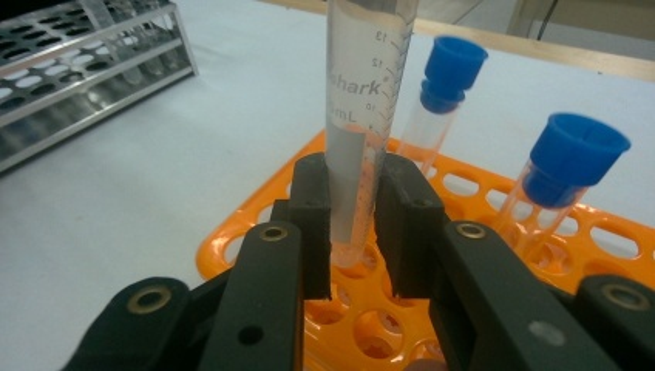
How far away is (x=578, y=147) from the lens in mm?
71

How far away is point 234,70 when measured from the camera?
36.8 centimetres

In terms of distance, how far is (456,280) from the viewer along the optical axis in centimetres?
6.5

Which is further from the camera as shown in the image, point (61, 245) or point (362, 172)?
point (61, 245)

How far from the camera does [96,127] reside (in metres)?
0.30

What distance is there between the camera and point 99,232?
22.1 cm

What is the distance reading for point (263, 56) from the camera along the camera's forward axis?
0.39 meters

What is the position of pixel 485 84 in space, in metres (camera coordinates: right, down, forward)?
(0.156, -0.099, 0.328)

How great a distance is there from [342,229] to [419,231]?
29 mm

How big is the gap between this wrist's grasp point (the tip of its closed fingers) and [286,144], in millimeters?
175

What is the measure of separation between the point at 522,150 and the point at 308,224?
243 mm

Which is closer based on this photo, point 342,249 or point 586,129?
point 586,129

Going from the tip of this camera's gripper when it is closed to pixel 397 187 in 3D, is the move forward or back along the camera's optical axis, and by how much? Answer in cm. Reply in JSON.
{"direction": "back", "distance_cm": 3.0}

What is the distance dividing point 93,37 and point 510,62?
39.6 centimetres

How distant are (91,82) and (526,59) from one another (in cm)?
42.4

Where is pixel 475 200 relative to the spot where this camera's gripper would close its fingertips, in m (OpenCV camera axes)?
(0.064, 0.001, 0.051)

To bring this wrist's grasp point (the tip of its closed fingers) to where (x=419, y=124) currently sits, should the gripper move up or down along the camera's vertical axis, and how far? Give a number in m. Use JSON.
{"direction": "up", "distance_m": 0.027}

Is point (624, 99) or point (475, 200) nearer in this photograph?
point (475, 200)

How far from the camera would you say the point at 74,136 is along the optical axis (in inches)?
11.63

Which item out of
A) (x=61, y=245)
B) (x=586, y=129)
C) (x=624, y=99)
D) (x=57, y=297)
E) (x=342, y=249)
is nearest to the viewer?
(x=586, y=129)

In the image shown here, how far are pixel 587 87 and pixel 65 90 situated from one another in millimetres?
462

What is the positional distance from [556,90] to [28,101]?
1.487ft

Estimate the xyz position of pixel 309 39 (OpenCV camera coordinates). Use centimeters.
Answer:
(-2.1, -18.2, 41.8)

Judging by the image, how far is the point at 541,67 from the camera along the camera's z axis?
0.34 m

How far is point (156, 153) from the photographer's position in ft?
0.90

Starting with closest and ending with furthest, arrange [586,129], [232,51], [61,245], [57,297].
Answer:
[586,129] → [57,297] → [61,245] → [232,51]

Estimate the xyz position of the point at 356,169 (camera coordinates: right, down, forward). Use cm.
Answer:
(0.7, -0.4, 8.1)
